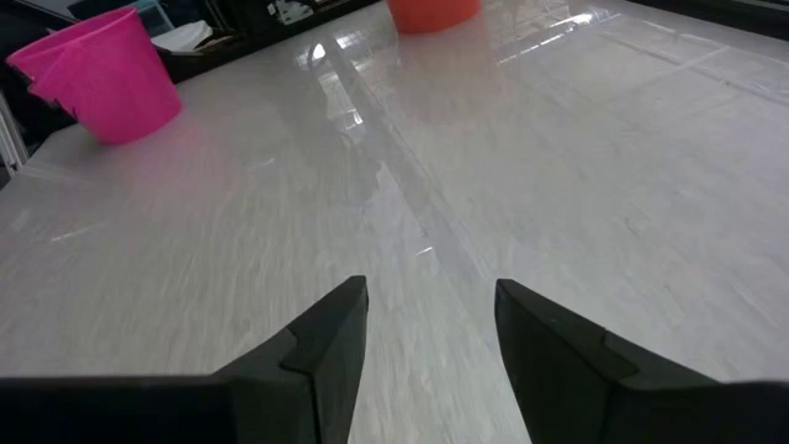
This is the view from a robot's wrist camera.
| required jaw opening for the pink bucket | 0.12m |
